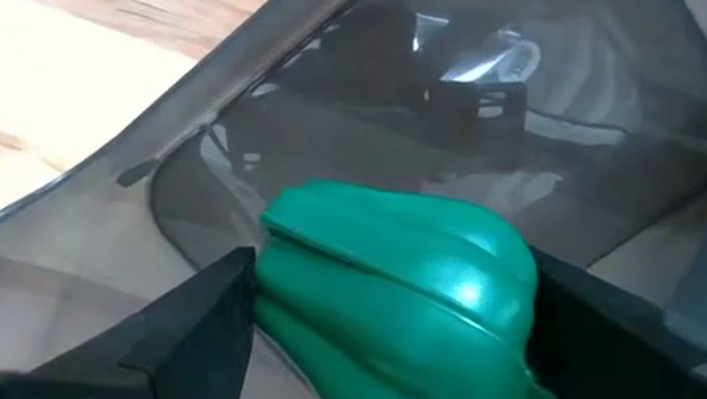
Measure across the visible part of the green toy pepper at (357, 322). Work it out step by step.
Actual size ≈ 5.0 cm
Endpoints: (257, 322), (531, 322)
Size in the image = 531 - 257 = 274 px
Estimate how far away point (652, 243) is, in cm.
17.4
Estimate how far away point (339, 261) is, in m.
0.091
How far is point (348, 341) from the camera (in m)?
0.086
